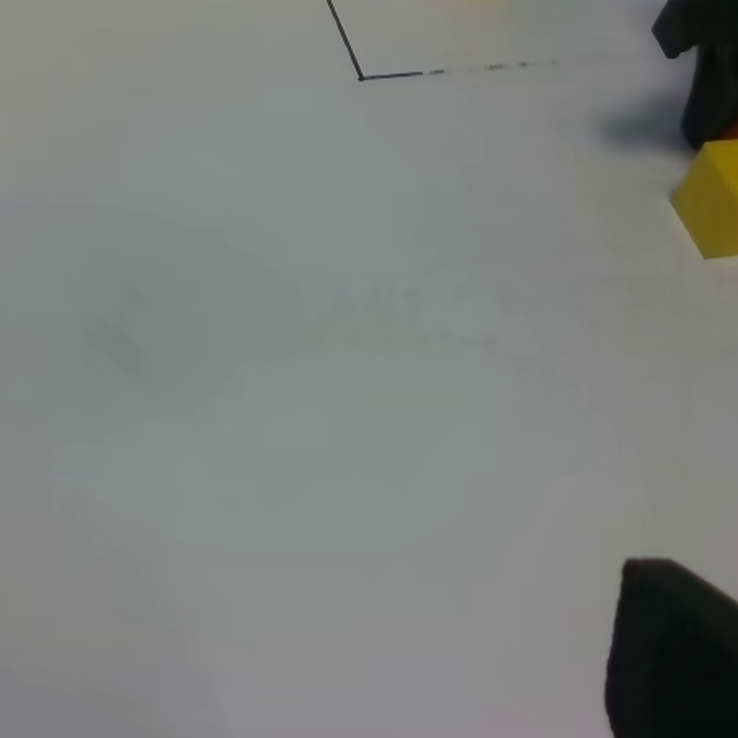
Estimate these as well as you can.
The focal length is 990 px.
Give me the fingertip distance to the yellow block at (729, 198).
A. 25.8 inches B. 15.2 inches
B.
